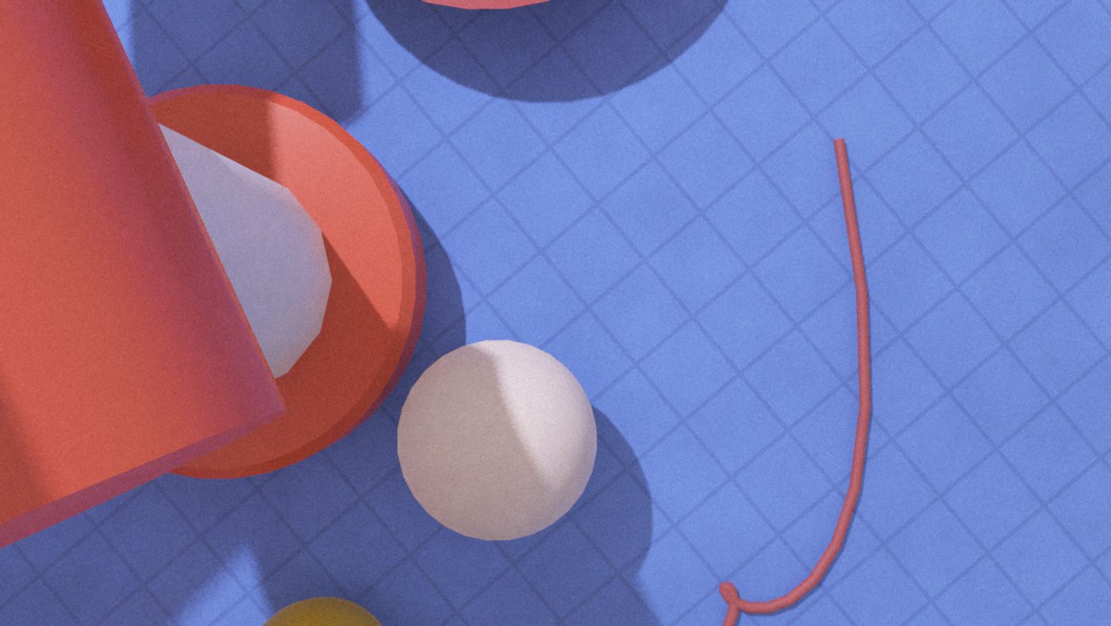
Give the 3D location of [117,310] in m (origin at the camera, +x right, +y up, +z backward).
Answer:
(-0.060, 0.000, -0.129)

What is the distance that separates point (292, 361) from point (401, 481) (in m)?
0.068

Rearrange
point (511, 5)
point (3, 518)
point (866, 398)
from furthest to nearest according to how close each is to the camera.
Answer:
point (866, 398) → point (511, 5) → point (3, 518)

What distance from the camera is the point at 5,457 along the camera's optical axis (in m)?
0.113

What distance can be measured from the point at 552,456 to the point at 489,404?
0.083 feet

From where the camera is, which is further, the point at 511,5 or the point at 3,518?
the point at 511,5

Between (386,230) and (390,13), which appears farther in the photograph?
(390,13)

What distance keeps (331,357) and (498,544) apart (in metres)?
0.096

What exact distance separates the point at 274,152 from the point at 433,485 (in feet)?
0.406

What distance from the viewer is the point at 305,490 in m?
0.350

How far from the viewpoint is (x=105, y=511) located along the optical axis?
35.0cm

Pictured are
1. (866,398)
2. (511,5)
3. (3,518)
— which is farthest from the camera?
(866,398)

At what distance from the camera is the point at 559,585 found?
349 mm

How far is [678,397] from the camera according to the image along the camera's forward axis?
0.350 meters

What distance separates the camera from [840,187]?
34.9 cm

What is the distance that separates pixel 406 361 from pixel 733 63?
16.4cm

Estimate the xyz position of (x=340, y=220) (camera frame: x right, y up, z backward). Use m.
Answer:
(-0.072, 0.031, -0.316)

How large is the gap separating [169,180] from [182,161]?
6.0 centimetres

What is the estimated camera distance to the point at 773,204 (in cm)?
35.1

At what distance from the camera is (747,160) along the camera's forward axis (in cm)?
35.1

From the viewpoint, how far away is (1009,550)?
0.349 metres

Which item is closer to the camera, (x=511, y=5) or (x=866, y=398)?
(x=511, y=5)

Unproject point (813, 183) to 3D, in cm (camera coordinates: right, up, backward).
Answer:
(9.6, 4.8, -35.1)
